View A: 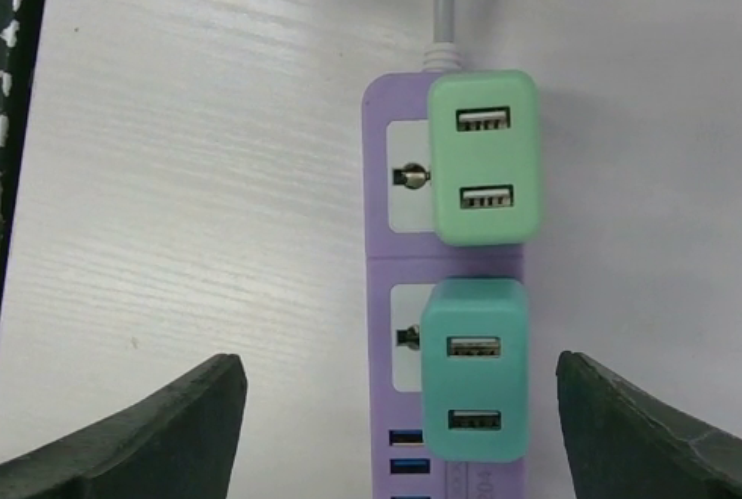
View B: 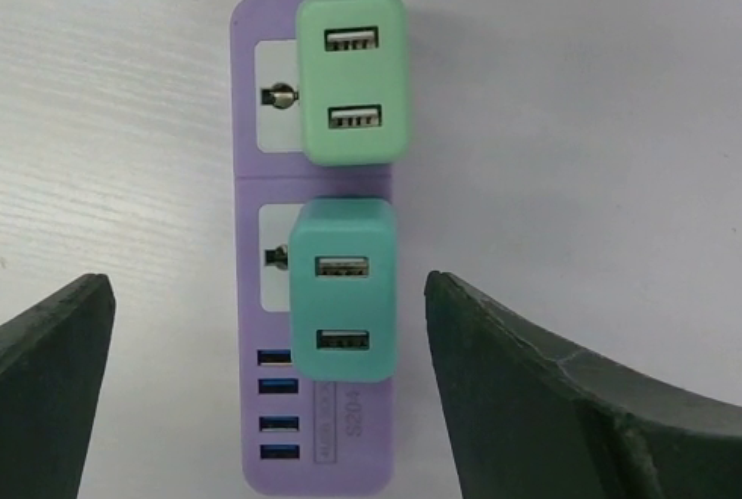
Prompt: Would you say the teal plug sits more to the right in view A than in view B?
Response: Yes.

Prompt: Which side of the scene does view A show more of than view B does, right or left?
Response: Left.

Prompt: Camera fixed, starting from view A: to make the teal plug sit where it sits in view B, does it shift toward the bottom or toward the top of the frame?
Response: Toward the top.

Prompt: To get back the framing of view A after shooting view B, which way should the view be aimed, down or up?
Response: Up.

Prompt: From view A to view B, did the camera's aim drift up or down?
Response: Down.

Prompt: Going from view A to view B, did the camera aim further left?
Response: No.

